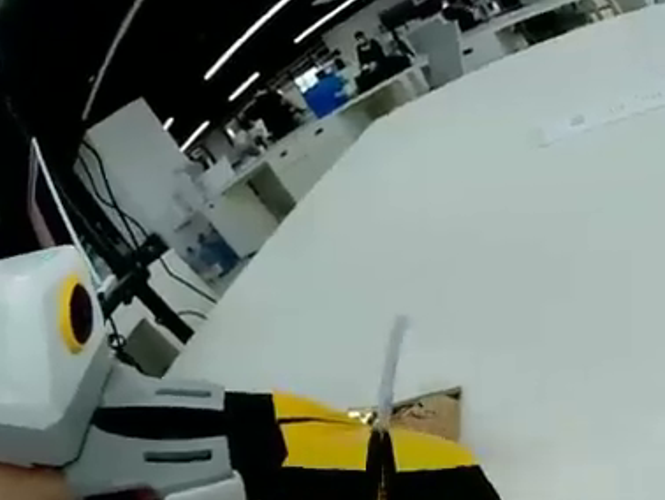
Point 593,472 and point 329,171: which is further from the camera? Point 329,171 is the farther one.
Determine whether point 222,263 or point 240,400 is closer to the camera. Point 240,400, I think.
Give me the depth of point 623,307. The camera is 12 centimeters from point 623,307.
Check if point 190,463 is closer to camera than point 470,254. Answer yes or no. Yes
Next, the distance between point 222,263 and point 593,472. Just about 388 centimeters.
